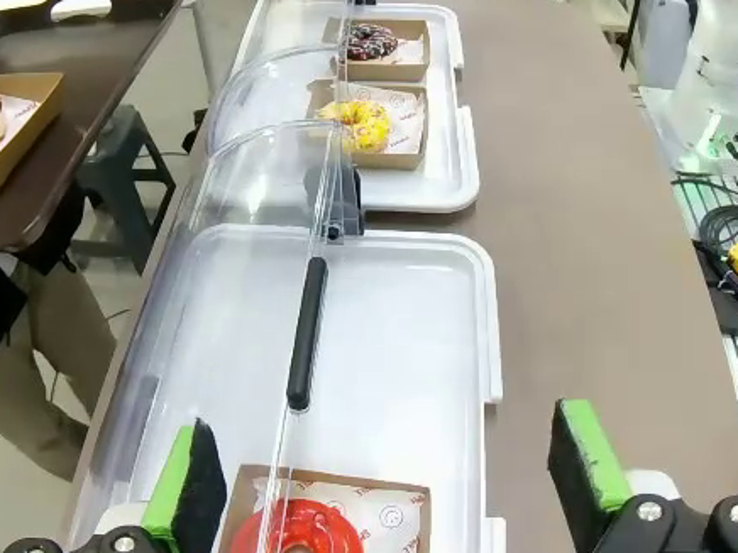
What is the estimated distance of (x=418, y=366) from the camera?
1.746 ft

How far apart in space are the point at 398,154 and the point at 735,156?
24.35 inches

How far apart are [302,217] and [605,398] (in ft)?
1.04

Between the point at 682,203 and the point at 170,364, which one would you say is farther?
the point at 682,203

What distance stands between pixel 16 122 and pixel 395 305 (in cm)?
36.9

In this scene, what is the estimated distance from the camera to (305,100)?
521 mm

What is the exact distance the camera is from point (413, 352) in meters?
0.54

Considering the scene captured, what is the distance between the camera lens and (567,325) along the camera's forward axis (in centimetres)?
56.5

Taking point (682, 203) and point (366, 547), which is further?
point (682, 203)

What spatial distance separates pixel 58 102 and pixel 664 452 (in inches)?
23.45

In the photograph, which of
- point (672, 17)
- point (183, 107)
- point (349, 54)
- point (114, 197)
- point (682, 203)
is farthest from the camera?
point (183, 107)

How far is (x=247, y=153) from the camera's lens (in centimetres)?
47.1

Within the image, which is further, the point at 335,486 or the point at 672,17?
the point at 672,17

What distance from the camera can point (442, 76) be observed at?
31.36 inches

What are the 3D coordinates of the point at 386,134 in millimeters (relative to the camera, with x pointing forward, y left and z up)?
(704, -22, 165)

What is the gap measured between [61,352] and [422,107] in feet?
2.36

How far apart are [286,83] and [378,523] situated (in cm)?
38.5

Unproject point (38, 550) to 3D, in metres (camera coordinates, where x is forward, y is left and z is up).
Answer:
(0.087, 0.055, -0.048)

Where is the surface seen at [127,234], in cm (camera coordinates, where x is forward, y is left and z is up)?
(160.4, 66.5, 11.3)

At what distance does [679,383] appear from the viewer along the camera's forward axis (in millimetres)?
522

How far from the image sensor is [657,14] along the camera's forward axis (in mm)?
1847

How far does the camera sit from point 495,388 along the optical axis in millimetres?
494

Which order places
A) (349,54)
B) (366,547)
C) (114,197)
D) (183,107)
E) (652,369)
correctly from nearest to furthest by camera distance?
(366,547) < (652,369) < (349,54) < (114,197) < (183,107)
